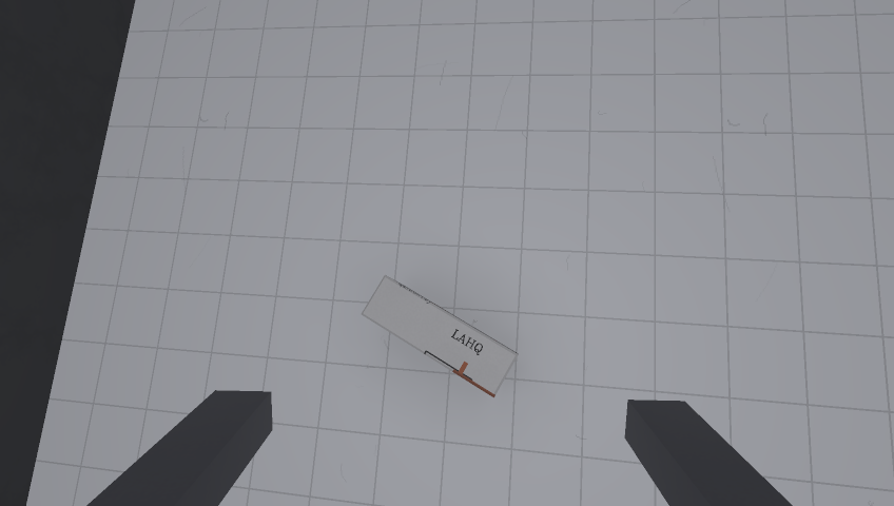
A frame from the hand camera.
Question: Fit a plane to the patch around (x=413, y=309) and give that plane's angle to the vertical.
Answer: 90 degrees

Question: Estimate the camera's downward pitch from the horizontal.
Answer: 76 degrees

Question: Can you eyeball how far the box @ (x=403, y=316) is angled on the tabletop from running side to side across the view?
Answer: 31 degrees

